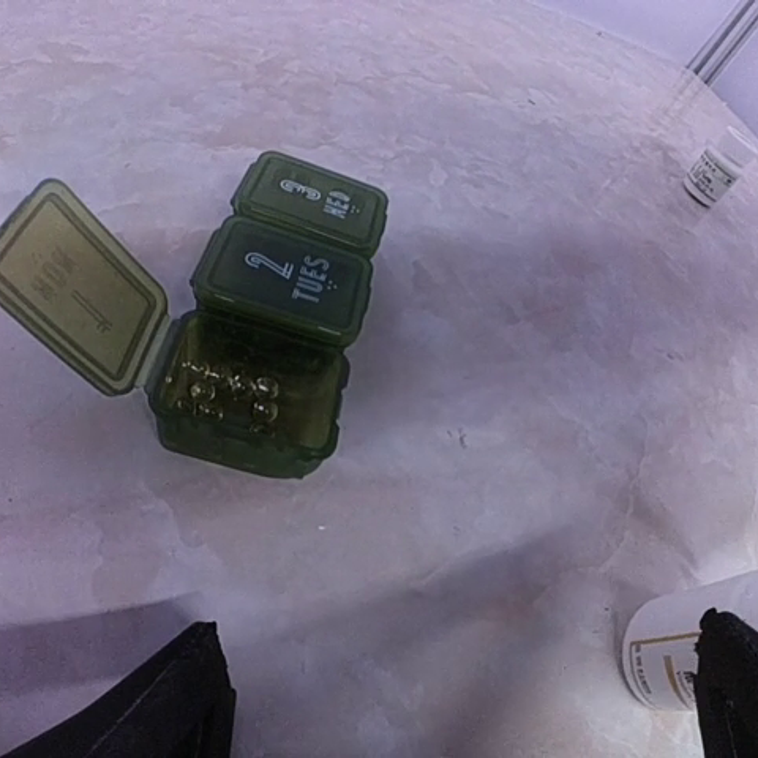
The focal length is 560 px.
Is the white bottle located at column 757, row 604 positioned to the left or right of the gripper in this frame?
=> right
